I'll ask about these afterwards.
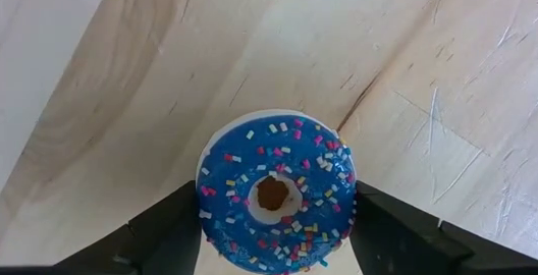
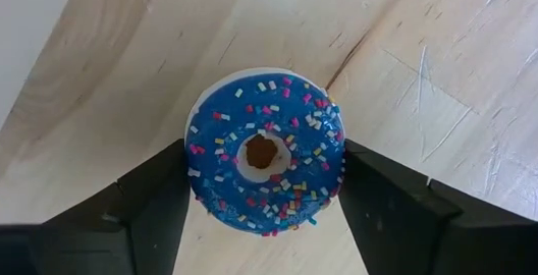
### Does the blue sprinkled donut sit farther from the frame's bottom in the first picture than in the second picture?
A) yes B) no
B

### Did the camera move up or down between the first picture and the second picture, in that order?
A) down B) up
A

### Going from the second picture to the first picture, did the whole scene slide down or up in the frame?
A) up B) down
B

